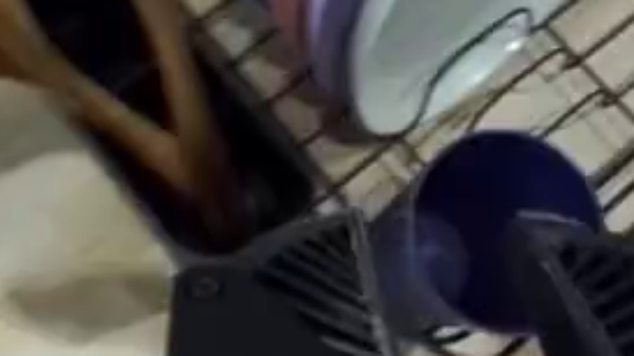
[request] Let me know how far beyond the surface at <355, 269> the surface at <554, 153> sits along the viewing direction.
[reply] approximately 5.8 inches
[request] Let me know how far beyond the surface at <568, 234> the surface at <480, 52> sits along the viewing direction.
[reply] approximately 10.3 inches
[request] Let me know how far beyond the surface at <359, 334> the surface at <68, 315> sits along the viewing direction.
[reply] approximately 9.3 inches
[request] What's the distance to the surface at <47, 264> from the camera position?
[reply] approximately 15.3 inches
